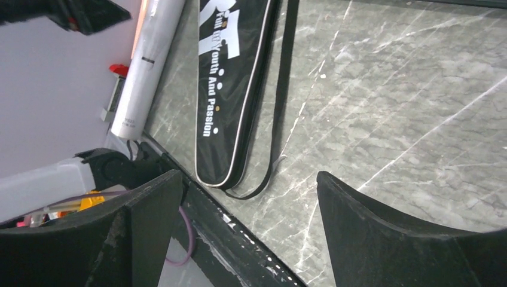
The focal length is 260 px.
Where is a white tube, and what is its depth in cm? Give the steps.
Pixel: (153, 59)
Edges: (131, 62), (161, 71)
Apparent size = sqrt((161 - 131)**2 + (71 - 62)**2) = 31 px
Physical size ~ 6.3 cm
Depth = focal length * physical size / apparent size = 260 * 6.3 / 31 = 52.8 cm
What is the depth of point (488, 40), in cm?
24.5
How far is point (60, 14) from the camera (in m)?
0.375
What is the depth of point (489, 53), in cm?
24.4
